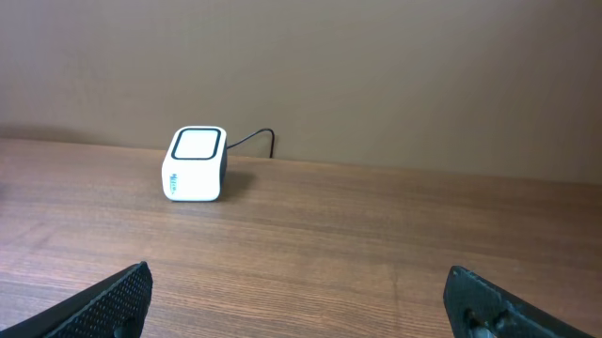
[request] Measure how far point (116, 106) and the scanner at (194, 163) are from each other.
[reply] 321 millimetres
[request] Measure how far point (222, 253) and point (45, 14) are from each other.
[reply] 602 millimetres
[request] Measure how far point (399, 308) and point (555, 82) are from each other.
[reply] 488 millimetres
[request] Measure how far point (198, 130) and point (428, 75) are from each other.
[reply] 417 millimetres
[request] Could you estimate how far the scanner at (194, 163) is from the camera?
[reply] 471 millimetres
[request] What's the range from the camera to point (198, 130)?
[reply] 532 millimetres
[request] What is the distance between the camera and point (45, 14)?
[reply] 586 millimetres
